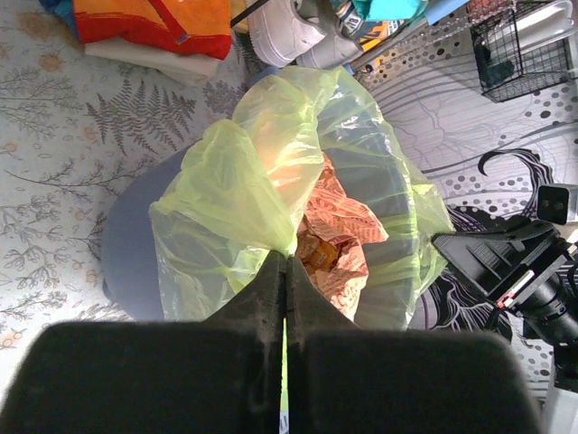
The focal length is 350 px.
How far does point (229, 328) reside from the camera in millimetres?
37

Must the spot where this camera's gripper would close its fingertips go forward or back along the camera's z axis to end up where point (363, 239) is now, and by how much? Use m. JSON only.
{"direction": "forward", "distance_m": 0.139}

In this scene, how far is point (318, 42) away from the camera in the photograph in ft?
1.82

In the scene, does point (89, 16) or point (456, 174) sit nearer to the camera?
point (89, 16)

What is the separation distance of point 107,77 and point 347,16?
0.33m

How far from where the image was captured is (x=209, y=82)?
545 millimetres

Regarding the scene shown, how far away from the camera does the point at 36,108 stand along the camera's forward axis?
366 millimetres

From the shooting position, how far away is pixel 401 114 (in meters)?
0.89

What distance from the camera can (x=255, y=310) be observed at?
0.09m

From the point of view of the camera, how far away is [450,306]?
872 mm

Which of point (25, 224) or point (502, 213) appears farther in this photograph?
point (502, 213)

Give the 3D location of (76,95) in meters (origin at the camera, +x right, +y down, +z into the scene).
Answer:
(-0.242, -0.146, 0.397)

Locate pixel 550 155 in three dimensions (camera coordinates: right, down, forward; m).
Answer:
(0.526, -0.138, 0.696)

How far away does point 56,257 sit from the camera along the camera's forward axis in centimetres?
36.4

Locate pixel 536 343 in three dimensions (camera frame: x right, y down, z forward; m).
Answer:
(0.536, 0.258, 0.751)

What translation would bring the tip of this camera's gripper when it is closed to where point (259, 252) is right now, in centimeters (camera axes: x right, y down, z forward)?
(-1.1, -0.3, 0.4)

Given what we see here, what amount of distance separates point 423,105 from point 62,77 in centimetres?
75.6

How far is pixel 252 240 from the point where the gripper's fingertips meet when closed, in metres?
0.02

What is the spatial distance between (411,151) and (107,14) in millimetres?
725

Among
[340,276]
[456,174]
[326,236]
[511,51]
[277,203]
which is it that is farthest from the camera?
[456,174]

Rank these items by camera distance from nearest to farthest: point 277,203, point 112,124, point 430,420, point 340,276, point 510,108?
point 430,420 < point 277,203 < point 340,276 < point 112,124 < point 510,108

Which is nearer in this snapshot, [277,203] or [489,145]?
[277,203]

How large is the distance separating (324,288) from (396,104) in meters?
0.79

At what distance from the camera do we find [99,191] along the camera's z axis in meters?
0.40

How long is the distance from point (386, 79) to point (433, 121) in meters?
0.17

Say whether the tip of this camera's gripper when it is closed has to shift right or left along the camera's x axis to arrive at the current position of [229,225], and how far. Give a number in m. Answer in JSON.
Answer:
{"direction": "left", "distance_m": 0.025}

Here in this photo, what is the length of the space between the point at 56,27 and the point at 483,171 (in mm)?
808
